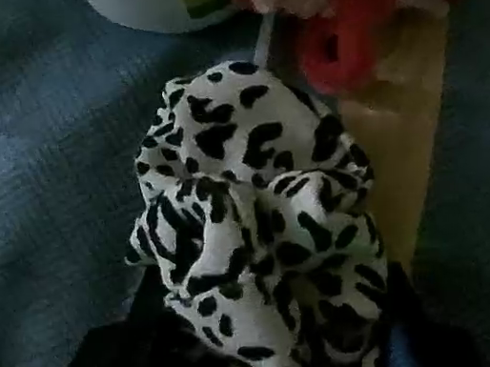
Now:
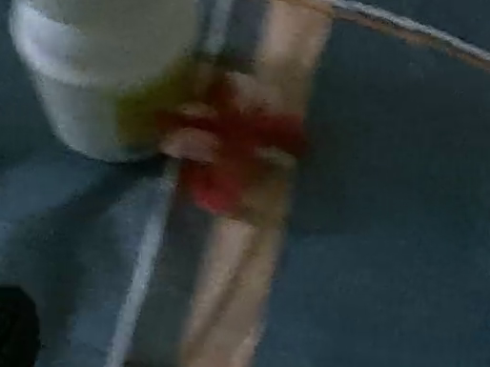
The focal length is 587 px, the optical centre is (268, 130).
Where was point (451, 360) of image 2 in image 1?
out of view
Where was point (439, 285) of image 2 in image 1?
out of view
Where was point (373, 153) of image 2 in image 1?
out of view
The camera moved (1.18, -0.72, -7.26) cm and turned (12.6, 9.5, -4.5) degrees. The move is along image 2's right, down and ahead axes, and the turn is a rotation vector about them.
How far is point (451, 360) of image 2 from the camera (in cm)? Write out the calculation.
Match in image 1: out of view, so can't triangulate
Estimated depth ~ 19.8 cm
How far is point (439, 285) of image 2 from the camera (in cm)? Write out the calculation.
Match in image 1: out of view, so can't triangulate
Estimated depth ~ 21.0 cm
